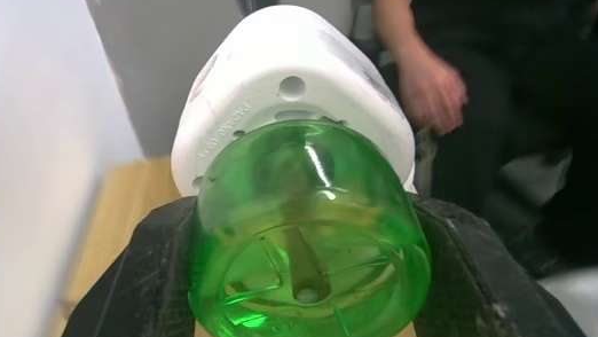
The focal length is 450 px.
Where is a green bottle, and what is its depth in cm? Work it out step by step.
Position in the image: (311, 261)
Opposite edges: (191, 241), (425, 241)
Size in the image = 425 - 191 = 234 px
Actual size ≈ 4.0 cm
Distance from the camera = focal length × actual size / size in the image = 450 × 4.0 / 234 = 7.7 cm
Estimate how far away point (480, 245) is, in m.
0.069
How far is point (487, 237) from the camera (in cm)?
7.0
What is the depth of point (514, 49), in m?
0.878
